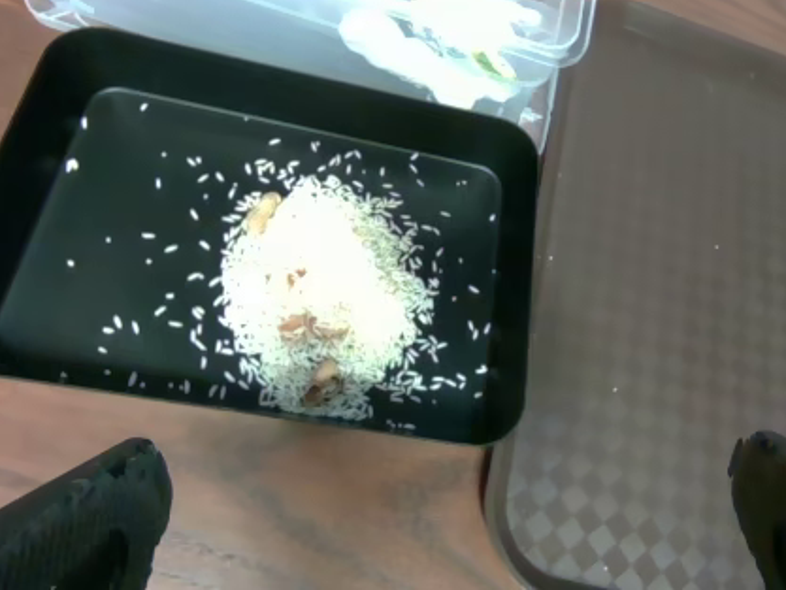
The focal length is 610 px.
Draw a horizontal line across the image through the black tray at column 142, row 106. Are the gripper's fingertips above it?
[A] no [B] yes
[A]
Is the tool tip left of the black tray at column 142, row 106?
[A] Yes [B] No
[B]
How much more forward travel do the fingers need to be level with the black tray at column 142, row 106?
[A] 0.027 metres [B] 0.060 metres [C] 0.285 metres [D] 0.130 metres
[C]
